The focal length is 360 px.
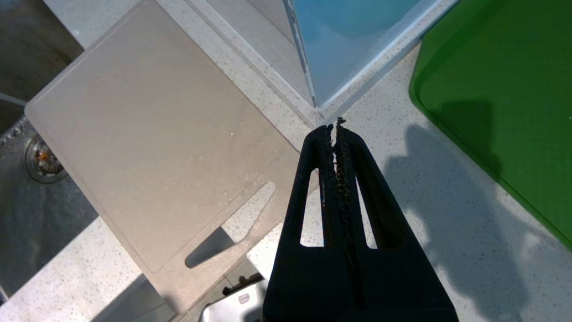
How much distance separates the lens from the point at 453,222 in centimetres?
41.7

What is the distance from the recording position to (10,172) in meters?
0.797

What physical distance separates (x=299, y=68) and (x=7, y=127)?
79.3 cm

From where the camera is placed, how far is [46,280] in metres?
0.501

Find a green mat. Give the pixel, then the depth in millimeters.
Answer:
[541, 94], 419 millimeters

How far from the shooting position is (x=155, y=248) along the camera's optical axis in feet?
1.558

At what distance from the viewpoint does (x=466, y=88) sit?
0.437 metres

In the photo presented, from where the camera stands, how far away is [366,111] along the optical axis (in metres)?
0.455

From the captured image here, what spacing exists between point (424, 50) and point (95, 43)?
1.495ft

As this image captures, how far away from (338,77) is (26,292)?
0.506 metres

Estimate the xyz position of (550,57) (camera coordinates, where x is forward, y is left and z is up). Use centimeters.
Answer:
(42.4, -32.8, 12.8)

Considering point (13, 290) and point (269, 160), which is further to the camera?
point (13, 290)

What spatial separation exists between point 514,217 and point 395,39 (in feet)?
0.822

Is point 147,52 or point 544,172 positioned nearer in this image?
point 544,172

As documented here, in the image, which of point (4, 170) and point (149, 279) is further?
point (4, 170)

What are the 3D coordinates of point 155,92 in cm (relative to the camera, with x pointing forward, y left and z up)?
(50.0, 18.1, 9.6)

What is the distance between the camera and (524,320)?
38.7 cm

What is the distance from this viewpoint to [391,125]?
1.466ft
